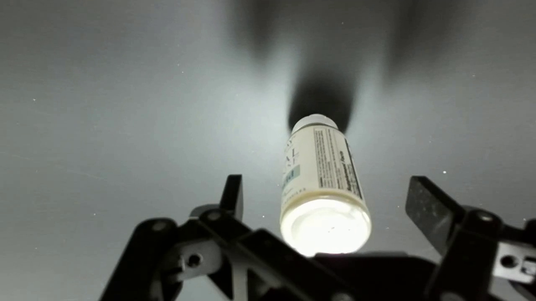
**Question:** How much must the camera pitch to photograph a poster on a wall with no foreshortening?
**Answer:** 58 degrees.

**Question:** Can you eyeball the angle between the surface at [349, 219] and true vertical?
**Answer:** 89 degrees.

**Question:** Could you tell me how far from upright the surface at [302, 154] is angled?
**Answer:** 1 degree.

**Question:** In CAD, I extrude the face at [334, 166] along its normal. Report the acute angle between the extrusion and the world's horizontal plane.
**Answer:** 1 degree.

